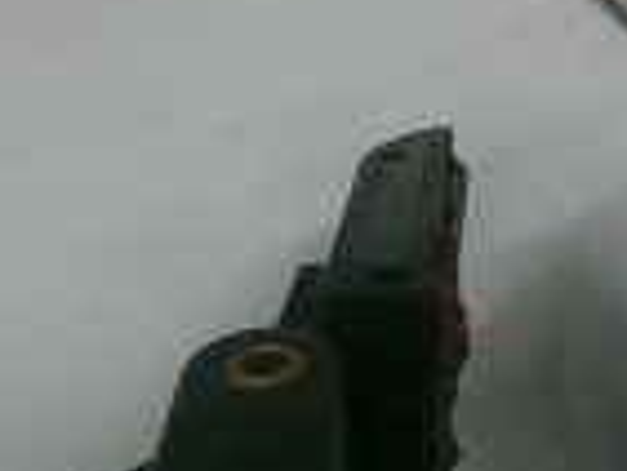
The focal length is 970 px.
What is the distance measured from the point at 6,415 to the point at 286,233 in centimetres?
3.9

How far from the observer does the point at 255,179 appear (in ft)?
0.431

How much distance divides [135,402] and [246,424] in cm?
5.7

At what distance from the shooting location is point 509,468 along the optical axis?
10.6cm

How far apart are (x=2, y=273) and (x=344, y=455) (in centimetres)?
7.9

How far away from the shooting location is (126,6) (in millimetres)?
152

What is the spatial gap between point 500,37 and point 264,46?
34 mm

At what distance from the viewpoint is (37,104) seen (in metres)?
0.145

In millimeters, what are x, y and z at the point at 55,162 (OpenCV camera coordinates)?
(-34, -10, 139)

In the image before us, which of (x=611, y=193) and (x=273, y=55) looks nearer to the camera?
(x=611, y=193)

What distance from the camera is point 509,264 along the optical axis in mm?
118

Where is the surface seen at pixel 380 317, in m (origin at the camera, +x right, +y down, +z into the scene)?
(0.005, 0.006, 0.072)

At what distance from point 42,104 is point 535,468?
0.283 feet

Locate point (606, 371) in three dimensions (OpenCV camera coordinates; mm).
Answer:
(34, 16, 108)

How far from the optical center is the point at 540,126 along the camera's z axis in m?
0.127

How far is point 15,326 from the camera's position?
0.417ft

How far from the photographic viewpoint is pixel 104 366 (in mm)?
122

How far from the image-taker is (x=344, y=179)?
0.129 m
